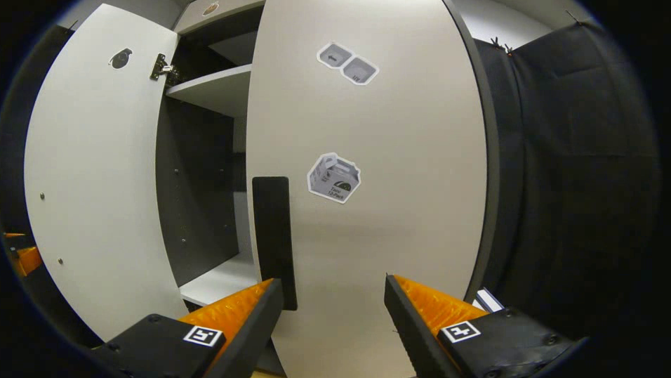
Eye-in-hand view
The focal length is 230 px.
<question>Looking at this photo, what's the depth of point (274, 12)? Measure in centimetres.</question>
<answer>From where the picture was taken, point (274, 12) is about 21.1 cm away.</answer>
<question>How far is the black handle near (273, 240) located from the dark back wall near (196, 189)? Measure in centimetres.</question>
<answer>The distance from the black handle near (273, 240) to the dark back wall near (196, 189) is 31.8 cm.</answer>
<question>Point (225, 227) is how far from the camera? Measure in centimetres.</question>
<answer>The estimated depth of point (225, 227) from the camera is 54.2 cm.</answer>
